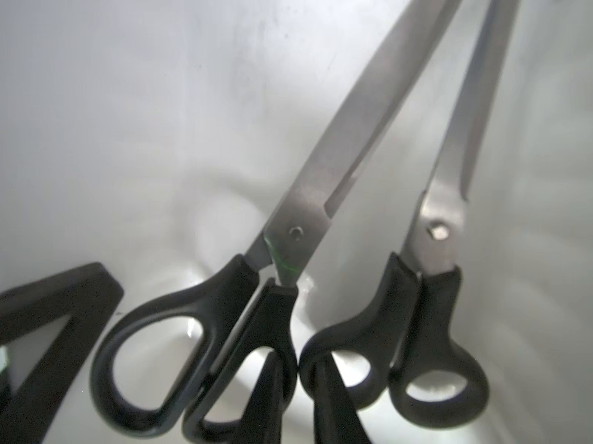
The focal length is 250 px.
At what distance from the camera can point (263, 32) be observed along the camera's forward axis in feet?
0.368

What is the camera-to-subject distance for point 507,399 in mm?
100

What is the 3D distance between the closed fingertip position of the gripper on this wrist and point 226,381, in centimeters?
2.9

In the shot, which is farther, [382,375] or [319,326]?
[319,326]

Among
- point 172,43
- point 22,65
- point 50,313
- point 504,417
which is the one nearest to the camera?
point 50,313

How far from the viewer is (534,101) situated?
8.5 cm

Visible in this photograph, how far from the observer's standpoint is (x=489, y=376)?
101mm

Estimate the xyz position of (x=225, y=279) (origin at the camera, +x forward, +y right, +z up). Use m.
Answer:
(0.091, -0.026, -0.020)

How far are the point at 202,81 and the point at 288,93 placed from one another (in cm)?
4.6

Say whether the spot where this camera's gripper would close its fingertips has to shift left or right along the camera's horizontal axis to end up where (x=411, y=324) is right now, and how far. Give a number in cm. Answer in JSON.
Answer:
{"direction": "right", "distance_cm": 4.2}

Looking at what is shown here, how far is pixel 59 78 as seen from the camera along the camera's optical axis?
15.1cm

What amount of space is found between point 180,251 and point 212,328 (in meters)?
0.065

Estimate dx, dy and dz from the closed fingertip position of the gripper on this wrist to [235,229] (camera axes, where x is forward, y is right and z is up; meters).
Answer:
(0.035, -0.033, 0.047)

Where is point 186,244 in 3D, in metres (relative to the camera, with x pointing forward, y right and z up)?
(0.140, -0.061, -0.012)

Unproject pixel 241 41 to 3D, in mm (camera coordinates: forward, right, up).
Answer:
(116, -26, 78)

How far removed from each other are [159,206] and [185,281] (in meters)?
0.043

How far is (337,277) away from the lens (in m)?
0.116

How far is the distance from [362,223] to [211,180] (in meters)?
0.078

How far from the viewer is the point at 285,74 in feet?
0.365

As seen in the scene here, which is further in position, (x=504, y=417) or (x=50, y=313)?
(x=504, y=417)

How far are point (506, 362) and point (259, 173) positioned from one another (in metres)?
0.128

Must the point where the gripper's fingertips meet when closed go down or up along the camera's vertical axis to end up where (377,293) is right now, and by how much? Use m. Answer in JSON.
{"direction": "up", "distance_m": 0.025}

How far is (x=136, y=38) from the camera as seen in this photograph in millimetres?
132

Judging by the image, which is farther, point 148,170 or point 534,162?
point 148,170

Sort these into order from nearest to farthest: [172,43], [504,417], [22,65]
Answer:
[504,417], [172,43], [22,65]

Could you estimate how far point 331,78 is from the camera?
0.105 metres

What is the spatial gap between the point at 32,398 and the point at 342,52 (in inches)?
6.06
